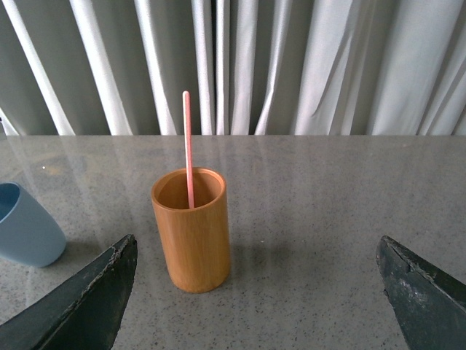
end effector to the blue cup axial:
20 centimetres
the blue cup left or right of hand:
Left
